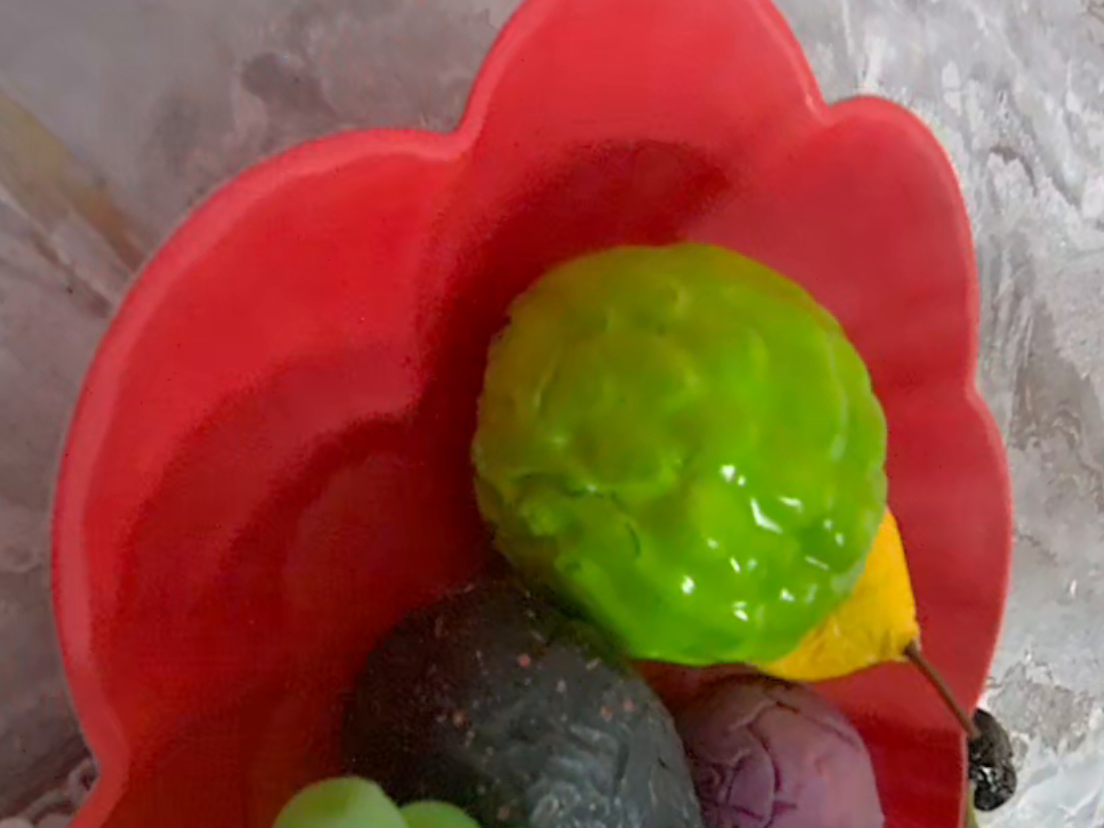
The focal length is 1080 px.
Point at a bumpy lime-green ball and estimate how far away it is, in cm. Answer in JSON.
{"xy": [683, 448], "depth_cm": 16.5}
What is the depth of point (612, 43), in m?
0.17
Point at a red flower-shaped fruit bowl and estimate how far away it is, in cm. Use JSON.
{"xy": [643, 0], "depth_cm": 16.2}
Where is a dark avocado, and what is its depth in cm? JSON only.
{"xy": [523, 731], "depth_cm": 17.2}
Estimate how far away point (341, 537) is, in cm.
19.5
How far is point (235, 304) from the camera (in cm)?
13.6
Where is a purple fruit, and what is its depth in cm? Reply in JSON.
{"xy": [783, 795], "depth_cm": 22.1}
